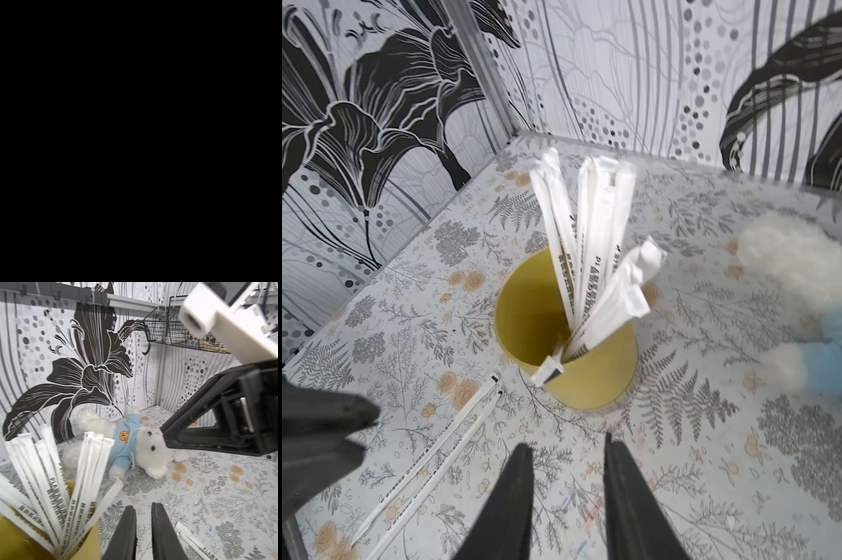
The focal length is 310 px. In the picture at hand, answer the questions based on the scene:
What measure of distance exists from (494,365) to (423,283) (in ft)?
0.761

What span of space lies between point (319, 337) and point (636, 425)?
574 millimetres

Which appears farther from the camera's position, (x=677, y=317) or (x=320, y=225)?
(x=320, y=225)

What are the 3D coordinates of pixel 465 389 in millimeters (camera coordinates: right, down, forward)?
(-130, 137, 426)

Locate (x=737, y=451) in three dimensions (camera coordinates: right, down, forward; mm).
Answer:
(168, 152, 295)

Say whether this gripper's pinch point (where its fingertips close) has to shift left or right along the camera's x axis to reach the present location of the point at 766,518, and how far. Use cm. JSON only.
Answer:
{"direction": "right", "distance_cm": 17.2}

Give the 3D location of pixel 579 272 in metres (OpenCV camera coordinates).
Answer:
(0.016, -0.007, 0.282)

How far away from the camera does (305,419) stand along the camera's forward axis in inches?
4.77

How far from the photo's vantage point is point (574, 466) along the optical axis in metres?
0.333

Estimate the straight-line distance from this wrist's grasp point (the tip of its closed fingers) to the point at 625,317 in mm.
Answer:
85

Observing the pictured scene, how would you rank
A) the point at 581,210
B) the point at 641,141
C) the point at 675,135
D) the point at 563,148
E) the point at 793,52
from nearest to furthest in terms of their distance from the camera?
the point at 581,210 < the point at 793,52 < the point at 675,135 < the point at 641,141 < the point at 563,148

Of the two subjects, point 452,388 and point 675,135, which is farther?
point 675,135

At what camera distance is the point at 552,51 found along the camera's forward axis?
0.582m

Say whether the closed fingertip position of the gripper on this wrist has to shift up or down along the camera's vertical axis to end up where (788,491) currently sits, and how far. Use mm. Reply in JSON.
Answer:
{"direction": "down", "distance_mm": 121}

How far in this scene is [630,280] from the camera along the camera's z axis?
163 mm

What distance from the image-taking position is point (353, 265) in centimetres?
67.2

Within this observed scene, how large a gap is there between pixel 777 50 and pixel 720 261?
24.5 centimetres

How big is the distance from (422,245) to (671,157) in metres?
0.505

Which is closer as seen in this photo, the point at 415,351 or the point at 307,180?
the point at 415,351

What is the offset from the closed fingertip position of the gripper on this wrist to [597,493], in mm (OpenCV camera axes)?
(34, 148, 218)

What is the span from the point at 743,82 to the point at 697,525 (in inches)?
19.37

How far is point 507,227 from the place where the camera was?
58.4cm

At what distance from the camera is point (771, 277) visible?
1.117ft

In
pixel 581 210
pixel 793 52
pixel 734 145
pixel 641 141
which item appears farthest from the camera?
pixel 641 141

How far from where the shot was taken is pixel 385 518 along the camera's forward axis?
1.204ft

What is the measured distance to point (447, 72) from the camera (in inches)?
26.38

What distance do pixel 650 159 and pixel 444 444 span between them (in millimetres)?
524
